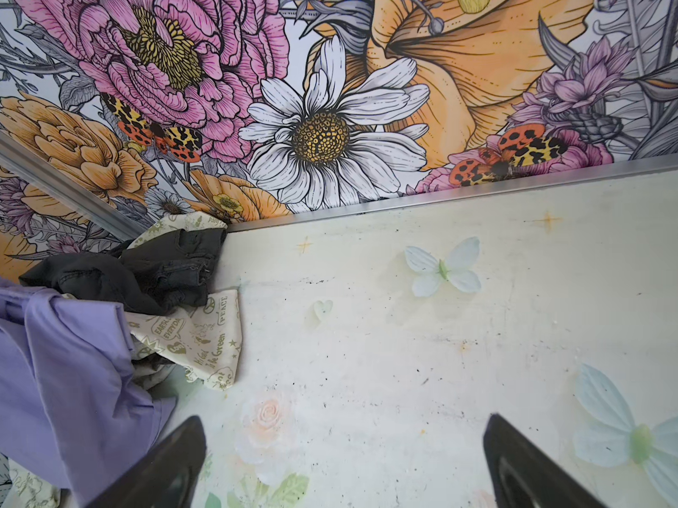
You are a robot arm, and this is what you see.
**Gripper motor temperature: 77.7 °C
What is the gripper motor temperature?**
77.7 °C

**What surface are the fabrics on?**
They are on a pale, worn surface printed with flowers and butterflies.

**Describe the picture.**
Crumpled purple, dark grey and cream printed fabrics lie at the left of a pale decorated surface, with a colourful floral panel behind and dark gripper fingers at the bottom edge.

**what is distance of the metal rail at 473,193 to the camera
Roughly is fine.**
44 centimeters.

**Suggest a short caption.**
A gripper's view of crumpled fabrics beside a bright floral backdrop.

